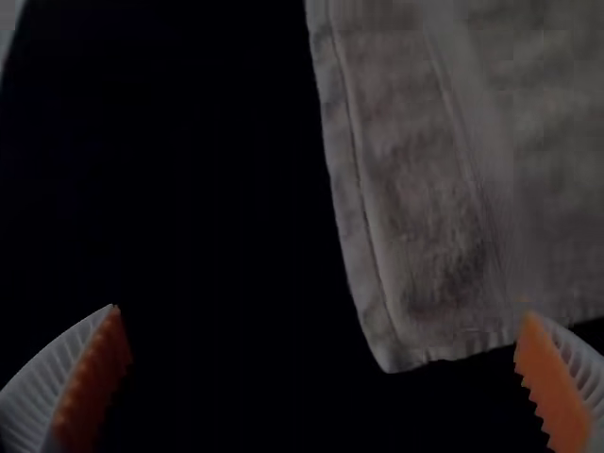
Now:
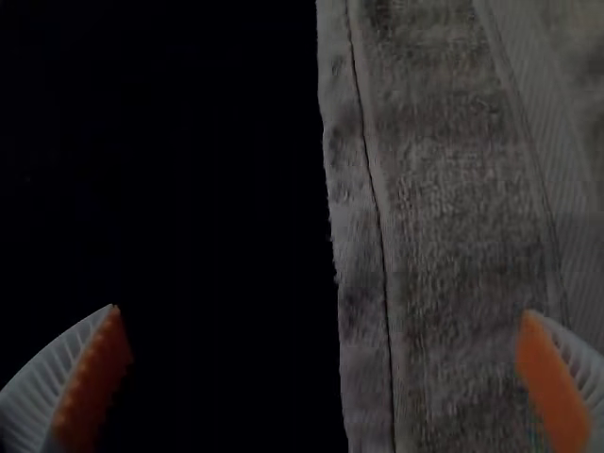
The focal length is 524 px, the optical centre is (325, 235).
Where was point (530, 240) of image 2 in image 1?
[429, 69]
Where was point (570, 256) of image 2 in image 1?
[456, 77]
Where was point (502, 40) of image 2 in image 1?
out of view
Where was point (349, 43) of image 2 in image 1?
out of view
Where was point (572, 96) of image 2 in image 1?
[454, 0]
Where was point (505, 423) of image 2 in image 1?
[426, 164]
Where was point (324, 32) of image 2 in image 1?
out of view
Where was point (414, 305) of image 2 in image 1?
[361, 103]
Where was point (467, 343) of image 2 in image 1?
[395, 121]
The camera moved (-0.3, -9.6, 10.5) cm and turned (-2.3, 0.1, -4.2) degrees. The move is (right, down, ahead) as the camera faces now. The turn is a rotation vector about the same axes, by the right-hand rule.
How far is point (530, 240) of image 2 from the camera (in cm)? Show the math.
In image 1: (429, 69)
Lens distortion: too large to triangulate
Depth ≈ 15.2 cm
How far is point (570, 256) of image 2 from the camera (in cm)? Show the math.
In image 1: (456, 77)
Lens distortion: too large to triangulate
Depth ≈ 15.0 cm
